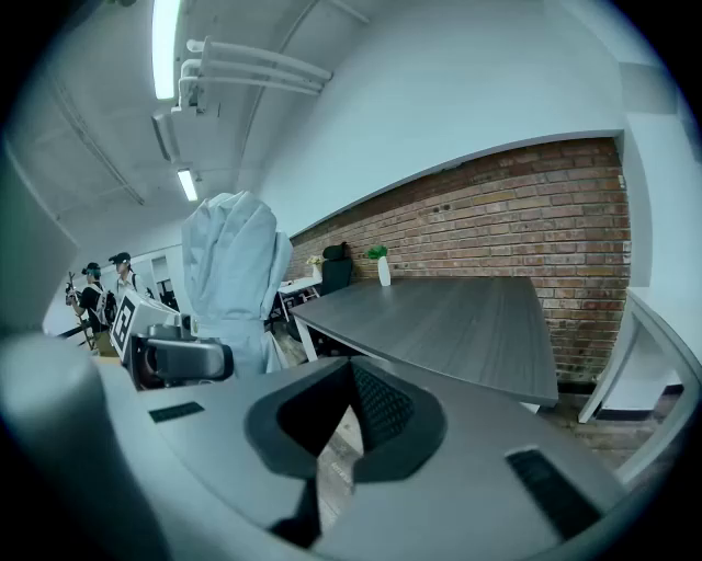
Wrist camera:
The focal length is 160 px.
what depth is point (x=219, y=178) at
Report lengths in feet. 8.9
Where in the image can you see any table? (x=460, y=318)
